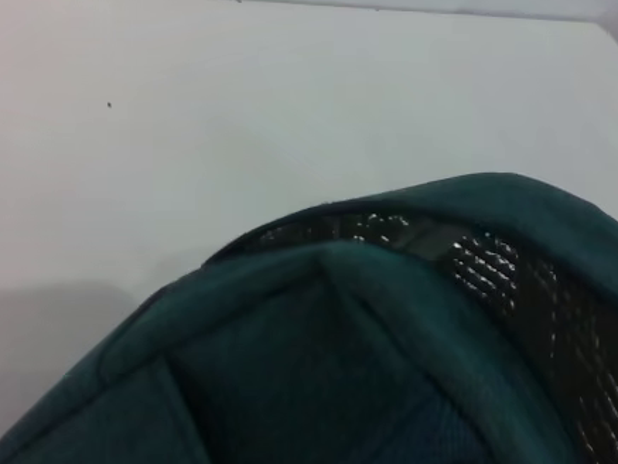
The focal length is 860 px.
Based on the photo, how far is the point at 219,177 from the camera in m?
0.423

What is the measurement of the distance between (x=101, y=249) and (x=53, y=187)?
0.107 feet

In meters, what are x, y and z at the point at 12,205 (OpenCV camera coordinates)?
(-0.116, -0.010, 0.343)

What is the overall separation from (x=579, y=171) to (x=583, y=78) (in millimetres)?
132

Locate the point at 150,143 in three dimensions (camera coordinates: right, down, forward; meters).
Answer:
(-0.074, -0.041, 0.407)

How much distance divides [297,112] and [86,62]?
0.411 feet

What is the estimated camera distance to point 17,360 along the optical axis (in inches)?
12.17

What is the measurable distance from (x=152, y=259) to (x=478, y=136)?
30.3cm

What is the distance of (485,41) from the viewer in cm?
67.6

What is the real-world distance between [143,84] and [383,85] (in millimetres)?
185

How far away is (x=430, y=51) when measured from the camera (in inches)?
24.28

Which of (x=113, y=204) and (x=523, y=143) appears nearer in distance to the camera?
(x=113, y=204)

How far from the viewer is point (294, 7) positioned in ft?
1.773

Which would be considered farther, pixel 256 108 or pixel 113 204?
pixel 256 108

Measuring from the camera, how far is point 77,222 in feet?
1.171

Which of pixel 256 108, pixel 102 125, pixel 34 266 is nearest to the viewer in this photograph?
pixel 34 266

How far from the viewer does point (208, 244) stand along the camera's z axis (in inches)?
15.54

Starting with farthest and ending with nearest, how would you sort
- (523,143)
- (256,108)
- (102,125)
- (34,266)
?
(523,143)
(256,108)
(102,125)
(34,266)

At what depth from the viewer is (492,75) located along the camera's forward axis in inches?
25.82

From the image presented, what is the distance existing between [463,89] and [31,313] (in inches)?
15.20

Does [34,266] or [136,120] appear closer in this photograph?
[34,266]

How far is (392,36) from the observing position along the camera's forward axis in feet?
1.948

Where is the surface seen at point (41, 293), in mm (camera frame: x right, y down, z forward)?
(-101, 23, 330)
